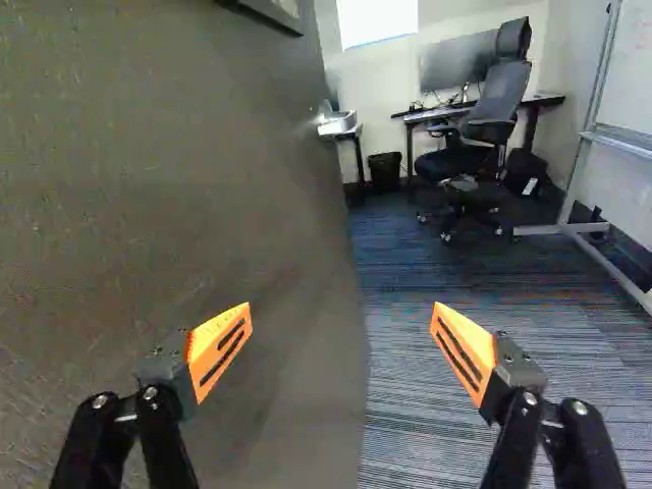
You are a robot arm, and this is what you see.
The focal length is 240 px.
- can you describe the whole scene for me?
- two gripper fingers reach in from the bottom of the view, and a large dark panel that looks like an open door fills the left side. beyond it is a carpeted room with a desk, a monitor and a black office chair. a whiteboard on a metal frame stands on the right.
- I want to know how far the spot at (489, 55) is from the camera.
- 2.07 meters.
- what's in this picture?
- a robot gripper's two fingers are in front of a big dark door-like panel, with an office space behind it.
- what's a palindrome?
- it's a word or phrase that reads the same forwards and backwards, like 'level'.
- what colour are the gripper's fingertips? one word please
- orange
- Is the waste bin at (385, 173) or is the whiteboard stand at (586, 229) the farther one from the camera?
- The waste bin.
